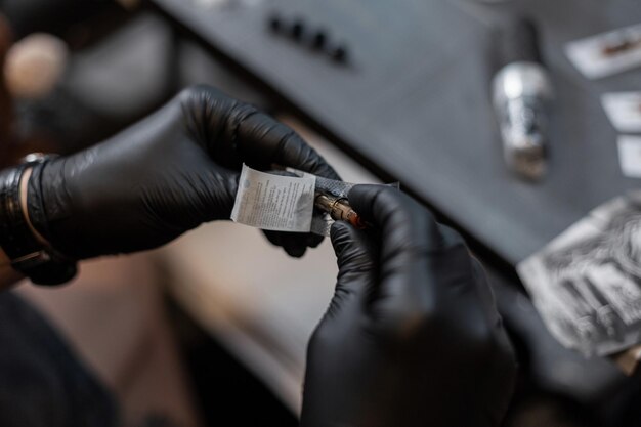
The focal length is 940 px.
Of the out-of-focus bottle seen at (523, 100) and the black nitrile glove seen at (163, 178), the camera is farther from the out-of-focus bottle.
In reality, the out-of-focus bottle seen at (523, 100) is 4.4 cm wide.
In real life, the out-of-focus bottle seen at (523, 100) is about 11.9 cm long.
